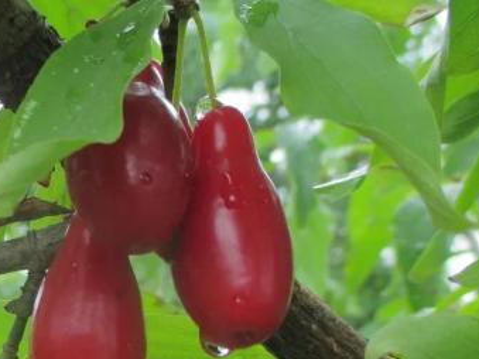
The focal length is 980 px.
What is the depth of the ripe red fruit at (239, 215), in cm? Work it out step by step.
Edges: (227, 105), (225, 354)
Real size ~ 2.5 cm
Size in pixels = sqrt((227 - 225)**2 + (354 - 105)**2) = 249 px
Distance = focal length * real size / size in pixels = 980 * 2.5 / 249 = 9.8 cm
